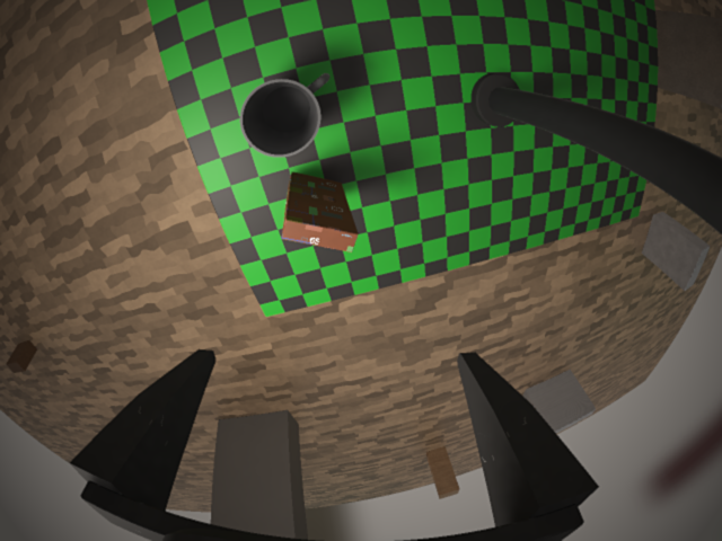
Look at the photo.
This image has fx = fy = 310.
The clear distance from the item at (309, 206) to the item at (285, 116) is 0.05 m.
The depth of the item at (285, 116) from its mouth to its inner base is 0.11 m.
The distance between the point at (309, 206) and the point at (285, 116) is 0.16 m.
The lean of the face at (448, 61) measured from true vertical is 90 degrees.
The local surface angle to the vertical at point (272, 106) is 90 degrees.
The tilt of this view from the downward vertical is 36 degrees.
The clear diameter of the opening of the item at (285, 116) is 0.08 m.
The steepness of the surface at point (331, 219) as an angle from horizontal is 90 degrees.
